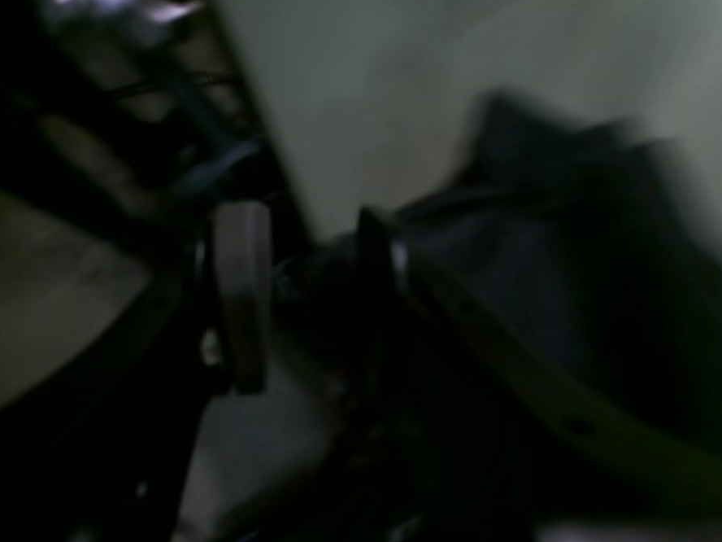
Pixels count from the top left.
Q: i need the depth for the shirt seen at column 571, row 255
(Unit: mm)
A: 202 millimeters
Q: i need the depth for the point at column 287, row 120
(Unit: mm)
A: 261 millimeters
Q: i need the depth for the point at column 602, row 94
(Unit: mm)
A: 229 millimeters
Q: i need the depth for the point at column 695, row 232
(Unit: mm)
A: 207 millimeters
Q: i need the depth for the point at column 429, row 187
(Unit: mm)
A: 234 millimeters
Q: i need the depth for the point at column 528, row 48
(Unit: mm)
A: 241 millimeters
